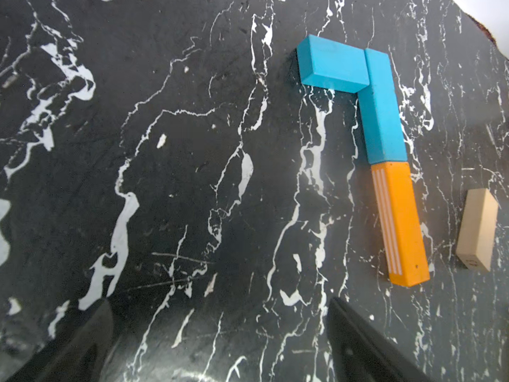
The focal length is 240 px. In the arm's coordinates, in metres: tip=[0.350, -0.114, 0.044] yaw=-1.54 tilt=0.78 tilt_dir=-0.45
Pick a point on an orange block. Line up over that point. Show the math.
Orange block: at (401, 229)
Going straight down, the gripper lands at: (192, 290)
Offset right in the picture ≈ 0.158 m
Offset up in the picture ≈ 0.028 m
Picture right, in the arm's axes = (cos(yaw), sin(yaw)) = (cos(-1.54), sin(-1.54)) = (0.031, -1.000)
Picture up, in the arm's axes = (-sin(yaw), cos(yaw)) = (1.000, 0.031)
Move = offset right × picture right + offset up × picture up = 0.158 × (0.031, -1.000) + 0.028 × (1.000, 0.031) = (0.033, -0.157) m
Target = tip + move = (0.350, -0.114) + (0.033, -0.157) = (0.383, -0.271) m
Length of the move = √(0.033² + (-0.157)²) = 0.160 m
Lined up to begin with (within 0.02 m)? 0.160 ≥ 0.02, so no
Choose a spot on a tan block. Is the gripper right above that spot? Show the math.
Tan block: at (479, 218)
Going straight down, the gripper lands at: (192, 290)
Offset right in the picture ≈ 0.279 m
Offset up in the picture ≈ 0.036 m
Picture right, in the arm's axes = (cos(yaw), sin(yaw)) = (cos(-1.54), sin(-1.54)) = (0.031, -1.000)
Picture up, in the arm's axes = (-sin(yaw), cos(yaw)) = (1.000, 0.031)
Move = offset right × picture right + offset up × picture up = 0.279 × (0.031, -1.000) + 0.036 × (1.000, 0.031) = (0.045, -0.278) m
Target = tip + move = (0.350, -0.114) + (0.045, -0.278) = (0.395, -0.392) m
Length of the move = √(0.045² + (-0.278)²) = 0.282 m
Lined up (within 0.02 m)? 0.282 ≥ 0.02, so no
